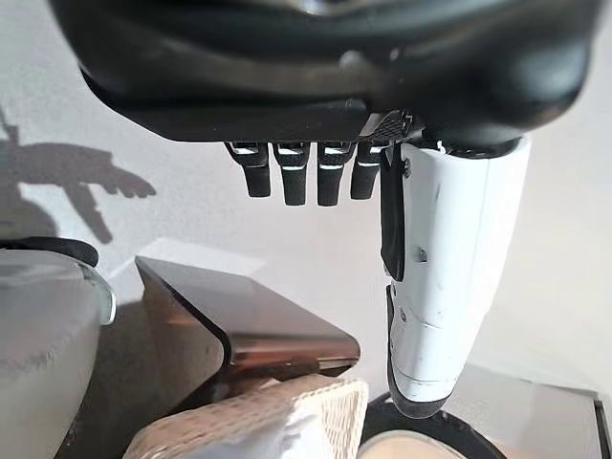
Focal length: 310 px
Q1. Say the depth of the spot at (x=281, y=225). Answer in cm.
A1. 76.0

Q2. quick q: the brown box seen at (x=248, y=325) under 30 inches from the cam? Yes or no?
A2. yes

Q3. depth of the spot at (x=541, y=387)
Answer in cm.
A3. 121.9

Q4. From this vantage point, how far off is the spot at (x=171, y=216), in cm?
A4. 57.9

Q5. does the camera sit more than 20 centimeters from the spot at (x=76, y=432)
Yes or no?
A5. yes

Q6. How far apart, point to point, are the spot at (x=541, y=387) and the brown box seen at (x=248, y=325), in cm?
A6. 141.1

